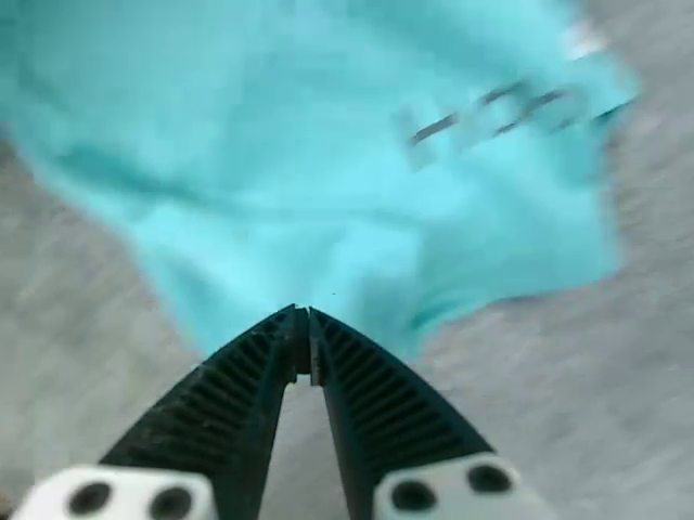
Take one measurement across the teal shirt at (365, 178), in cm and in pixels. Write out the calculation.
Real span ≈ 19.6 cm
Edges: (37, 178), (600, 178)
Span in the image = 600 − 37 = 563 px
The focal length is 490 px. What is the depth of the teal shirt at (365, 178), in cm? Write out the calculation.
Distance from the camera = focal length × real span ÷ span in the image = 490 × 19.6 ÷ 563 = 17.1 cm
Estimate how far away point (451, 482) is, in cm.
7.6
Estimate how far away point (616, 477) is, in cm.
23.8
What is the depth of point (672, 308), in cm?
19.9
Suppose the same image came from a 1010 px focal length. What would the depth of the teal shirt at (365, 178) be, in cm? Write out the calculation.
Distance from the camera = focal length × real span ÷ span in the image = 1010 × 19.6 ÷ 563 = 35.2 cm
